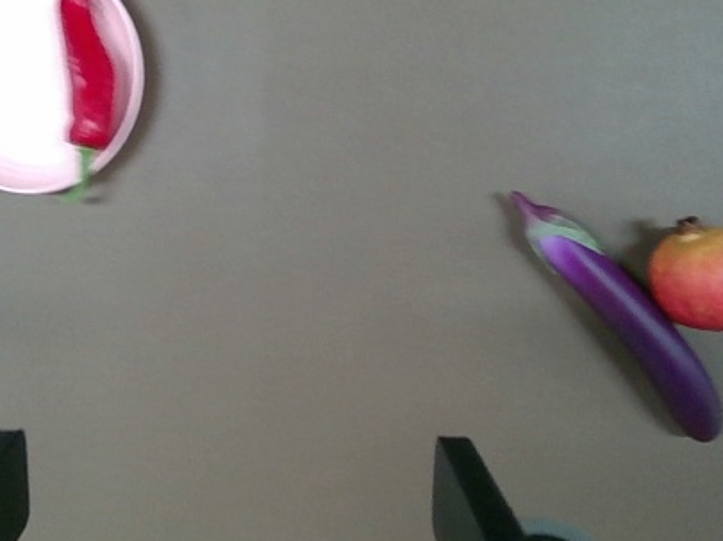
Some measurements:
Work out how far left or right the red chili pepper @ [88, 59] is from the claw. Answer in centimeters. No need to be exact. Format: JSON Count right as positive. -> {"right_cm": -14}
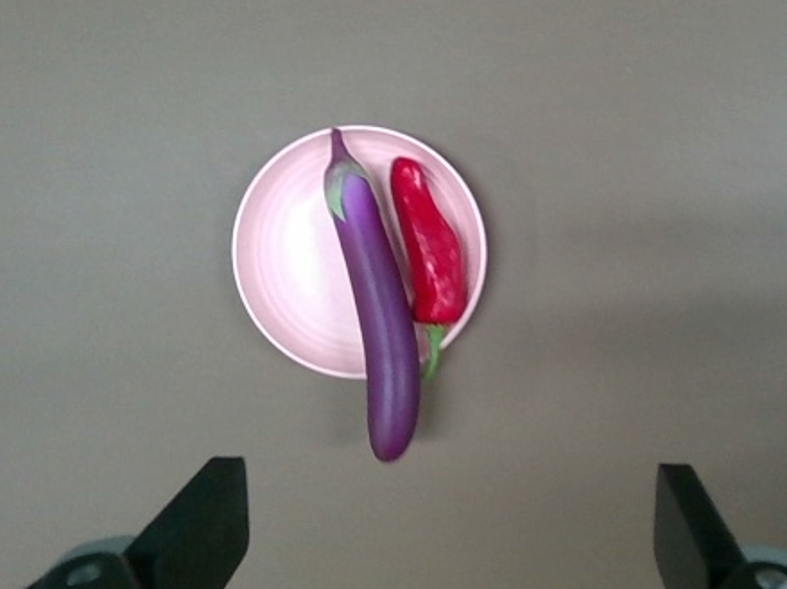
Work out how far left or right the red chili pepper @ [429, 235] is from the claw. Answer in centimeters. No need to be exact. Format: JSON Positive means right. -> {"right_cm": -4}
